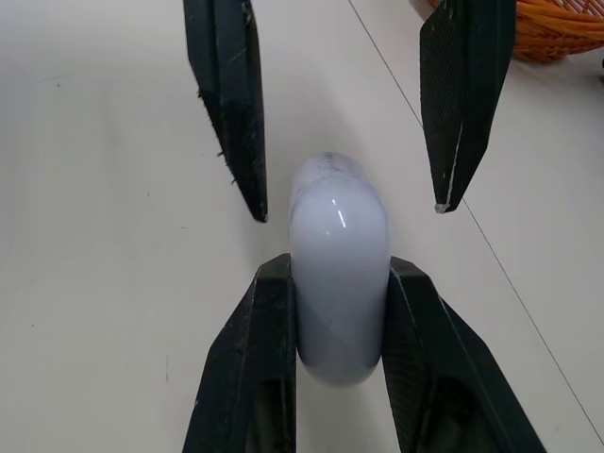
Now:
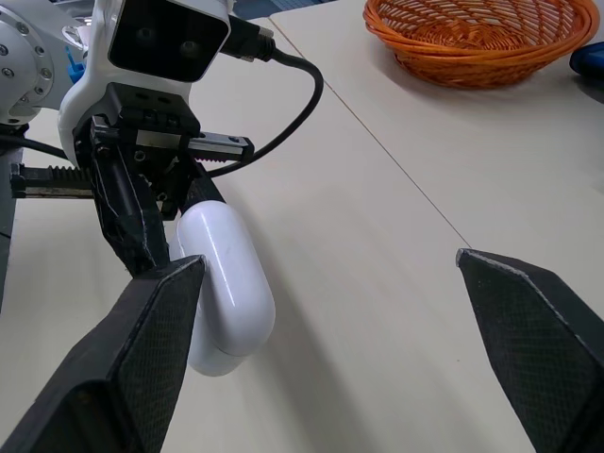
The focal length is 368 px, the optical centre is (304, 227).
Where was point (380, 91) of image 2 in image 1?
[404, 20]
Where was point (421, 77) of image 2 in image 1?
hidden
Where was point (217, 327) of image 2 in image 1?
moved
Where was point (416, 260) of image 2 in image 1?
[417, 226]
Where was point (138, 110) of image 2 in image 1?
out of view
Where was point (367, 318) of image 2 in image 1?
hidden
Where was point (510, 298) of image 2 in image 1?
on the gripper
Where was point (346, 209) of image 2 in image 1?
[344, 140]
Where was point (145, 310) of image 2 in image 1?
on the gripper
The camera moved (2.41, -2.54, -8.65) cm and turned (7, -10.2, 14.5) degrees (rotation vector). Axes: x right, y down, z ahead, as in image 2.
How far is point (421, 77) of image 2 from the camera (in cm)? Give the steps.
In image 1: hidden, so can't triangulate
Depth by eye ≈ 50.1 cm
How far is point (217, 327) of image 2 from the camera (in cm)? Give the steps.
In image 1: it moved, so can't triangulate
Depth by eye ≈ 9.8 cm
